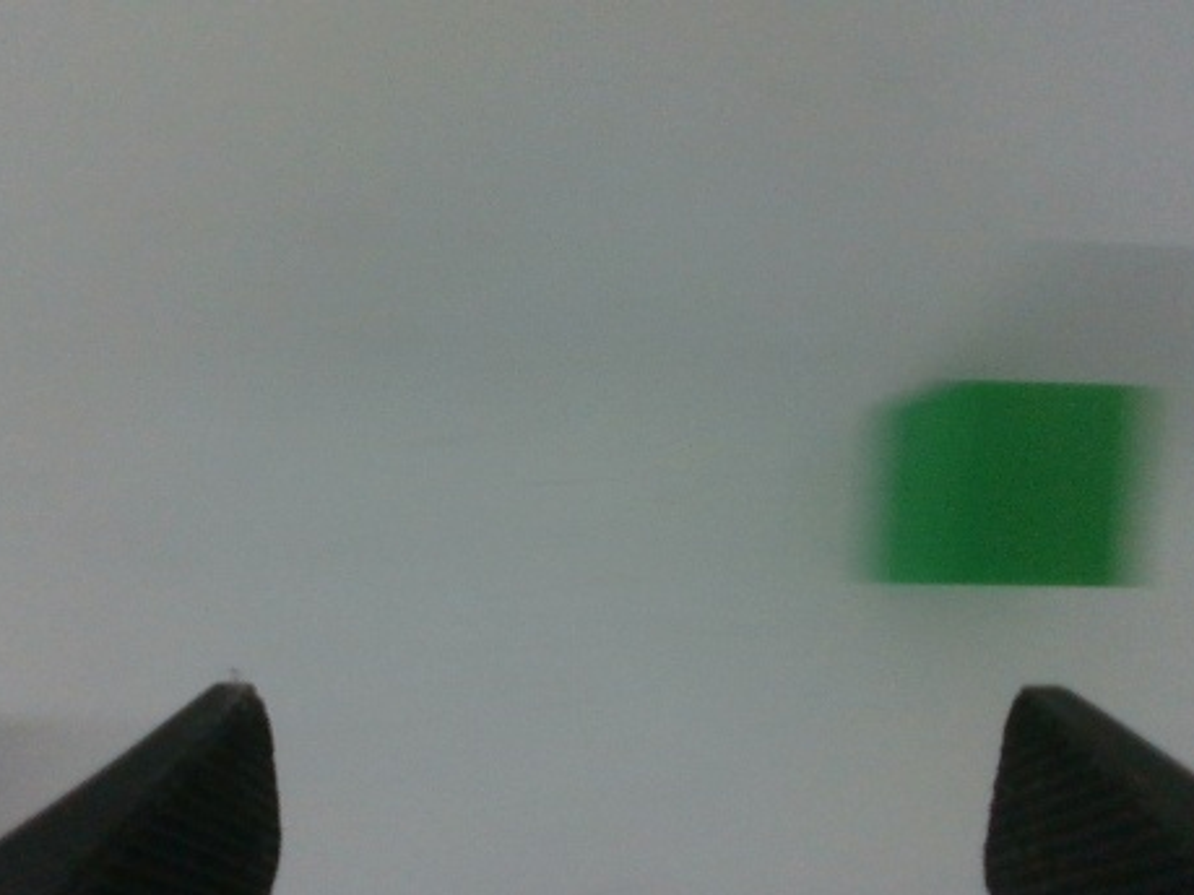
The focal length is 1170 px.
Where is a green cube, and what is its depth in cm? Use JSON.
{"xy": [1015, 487], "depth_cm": 28.5}
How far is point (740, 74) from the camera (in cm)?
33.7
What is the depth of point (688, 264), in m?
0.333
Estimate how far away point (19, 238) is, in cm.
31.8
